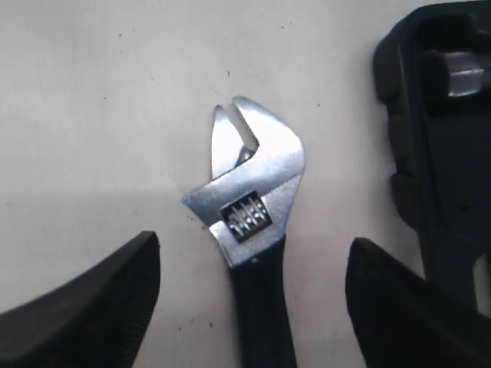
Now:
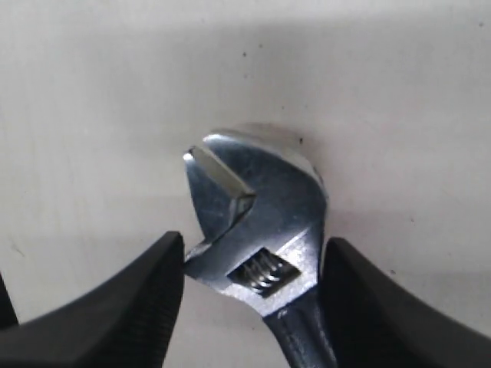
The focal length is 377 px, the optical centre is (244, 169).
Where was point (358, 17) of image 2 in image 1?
[206, 15]
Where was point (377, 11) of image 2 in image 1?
[218, 13]
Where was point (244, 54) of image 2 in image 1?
[120, 37]
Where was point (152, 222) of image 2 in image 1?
[23, 193]
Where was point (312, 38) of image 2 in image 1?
[174, 28]
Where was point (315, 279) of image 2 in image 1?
moved
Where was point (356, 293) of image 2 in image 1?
on the gripper
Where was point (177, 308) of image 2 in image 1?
on the gripper
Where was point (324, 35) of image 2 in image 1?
[182, 26]
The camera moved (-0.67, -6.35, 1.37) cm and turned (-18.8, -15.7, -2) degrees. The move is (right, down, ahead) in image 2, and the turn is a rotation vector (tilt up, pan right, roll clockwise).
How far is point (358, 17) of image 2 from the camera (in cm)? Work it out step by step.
Same point in image 1: (206, 15)
Lens distortion: small
Without the rotation = (206, 15) rotated by (18.8, 15.7, 2) degrees = (324, -163)
Shift in y = -163 - 17 = -180 px
Pixels from centre = -163 - 169 = -332 px
Depth = (focal length * move down - pixels from centre * move ahead) / shift = (377 * (-6.35) - (-332) * 1.37) / (-180) = (-2393.95 - (-454.84)) / (-180) = -1939.11 / (-180) = 10.8 cm
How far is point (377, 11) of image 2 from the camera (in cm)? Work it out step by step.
Same point in image 1: (218, 13)
Lens distortion: small
Without the rotation = (218, 13) rotated by (18.8, 15.7, 2) degrees = (339, -168)
Shift in y = -168 - 11 = -179 px
Pixels from centre = -168 - 169 = -337 px
Depth = (focal length * move down - pixels from centre * move ahead) / shift = (377 * (-6.35) - (-337) * 1.37) / (-179) = (-2393.95 - (-461.69)) / (-179) = -1932.26 / (-179) = 10.8 cm
